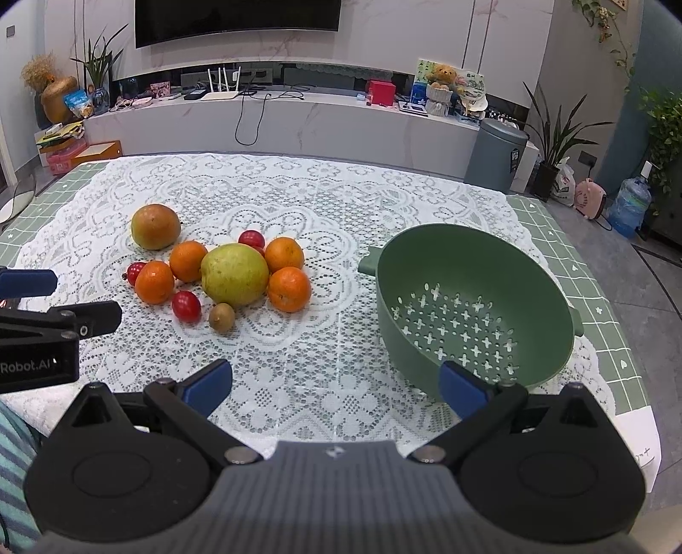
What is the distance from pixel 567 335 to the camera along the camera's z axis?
231 mm

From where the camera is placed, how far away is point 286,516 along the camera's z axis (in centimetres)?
3.6

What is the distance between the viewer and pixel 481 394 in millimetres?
95

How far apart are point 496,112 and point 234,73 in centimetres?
151.0

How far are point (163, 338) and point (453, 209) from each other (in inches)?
18.81

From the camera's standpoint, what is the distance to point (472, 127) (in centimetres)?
139.6

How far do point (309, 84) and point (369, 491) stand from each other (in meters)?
1.933

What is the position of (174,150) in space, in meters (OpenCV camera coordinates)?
(-0.931, -0.785, 1.552)

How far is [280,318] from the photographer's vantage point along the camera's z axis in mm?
316

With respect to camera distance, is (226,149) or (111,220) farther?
(226,149)

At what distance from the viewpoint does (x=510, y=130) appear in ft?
3.996

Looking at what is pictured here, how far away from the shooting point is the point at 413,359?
216mm

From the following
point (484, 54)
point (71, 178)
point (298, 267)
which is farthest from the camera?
point (484, 54)

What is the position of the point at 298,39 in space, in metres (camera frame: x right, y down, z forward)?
(-0.202, -1.324, 1.327)

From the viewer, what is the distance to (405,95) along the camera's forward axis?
1.563 metres

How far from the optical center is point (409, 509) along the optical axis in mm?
38

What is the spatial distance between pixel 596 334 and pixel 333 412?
378mm

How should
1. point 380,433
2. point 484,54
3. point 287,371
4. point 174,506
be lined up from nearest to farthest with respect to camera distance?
point 174,506
point 380,433
point 287,371
point 484,54

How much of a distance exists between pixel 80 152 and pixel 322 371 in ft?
7.170

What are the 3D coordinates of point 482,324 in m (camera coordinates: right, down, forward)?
(0.165, 0.042, 0.332)

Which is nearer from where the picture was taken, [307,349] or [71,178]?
[307,349]

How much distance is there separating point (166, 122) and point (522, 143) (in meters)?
1.850
